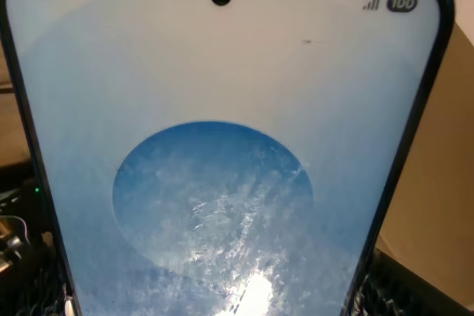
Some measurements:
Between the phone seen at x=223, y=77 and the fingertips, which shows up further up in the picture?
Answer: the phone seen at x=223, y=77
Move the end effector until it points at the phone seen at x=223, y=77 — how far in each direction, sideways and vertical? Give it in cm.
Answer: 0.2 right; 5.4 up
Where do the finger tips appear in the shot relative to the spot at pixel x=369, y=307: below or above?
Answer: above
